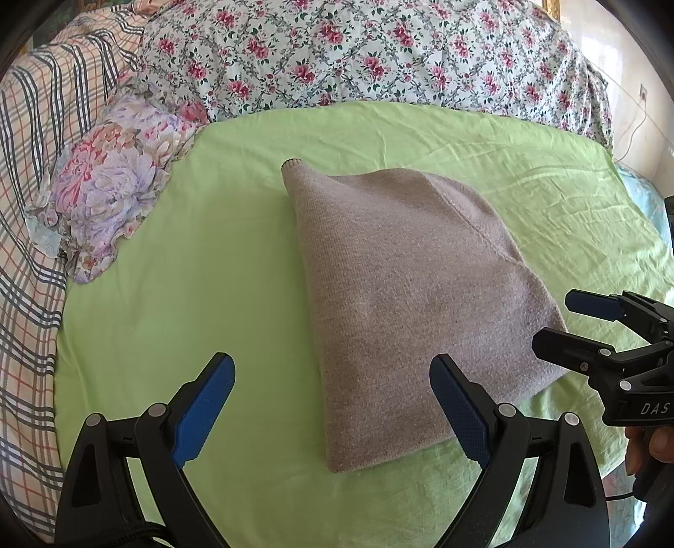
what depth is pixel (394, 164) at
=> Around 40.2 centimetres.
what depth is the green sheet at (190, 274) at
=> Around 29.6 centimetres.
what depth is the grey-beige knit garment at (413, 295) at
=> Around 19.8 centimetres.
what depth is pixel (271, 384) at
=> Around 21.5 centimetres.
